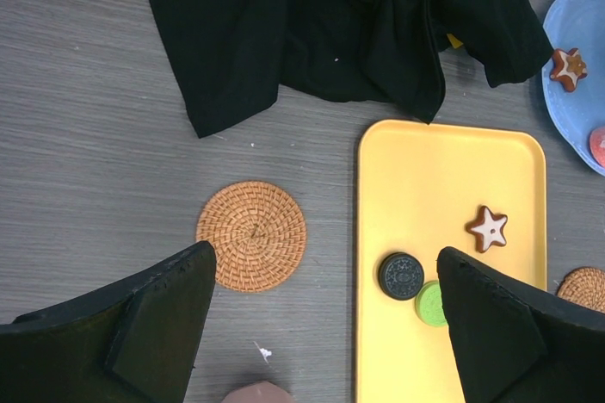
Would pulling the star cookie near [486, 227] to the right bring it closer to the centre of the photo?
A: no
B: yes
A

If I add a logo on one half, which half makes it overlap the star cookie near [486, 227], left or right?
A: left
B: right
B

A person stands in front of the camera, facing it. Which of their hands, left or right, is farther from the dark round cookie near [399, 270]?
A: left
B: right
B

